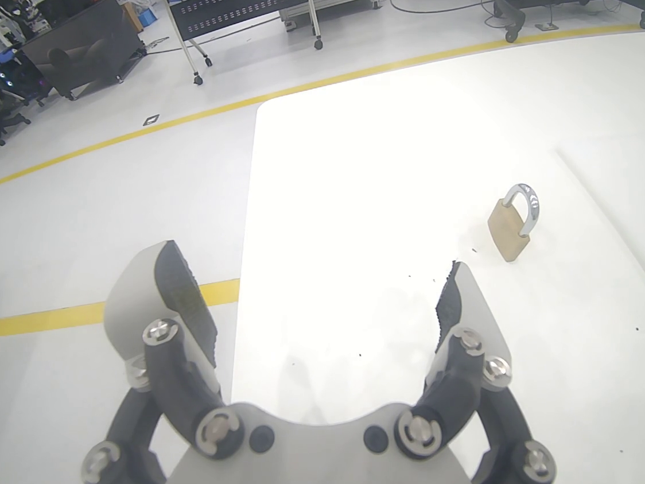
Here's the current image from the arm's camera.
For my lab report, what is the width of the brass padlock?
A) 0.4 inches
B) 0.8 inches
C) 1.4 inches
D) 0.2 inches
C
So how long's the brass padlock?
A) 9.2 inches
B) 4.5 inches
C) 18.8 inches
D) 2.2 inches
D
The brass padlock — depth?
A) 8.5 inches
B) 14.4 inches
A
